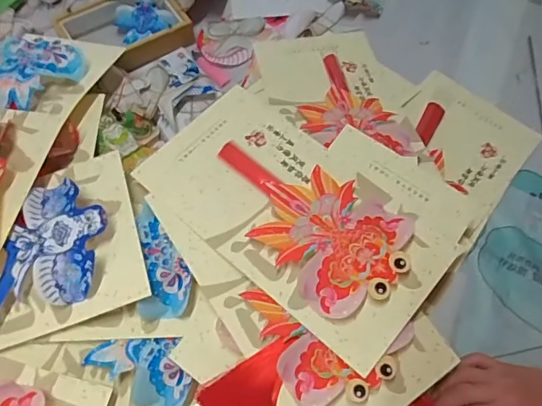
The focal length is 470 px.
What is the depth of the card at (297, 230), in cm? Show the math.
Edge pixels: (204, 111), (425, 300)
Real size ~ 30.6 cm
Size in the image = sqrt((425 - 204)**2 + (300 - 111)**2) = 291 px
Depth = focal length * real size / size in the image = 470 * 30.6 / 291 = 49.4 cm
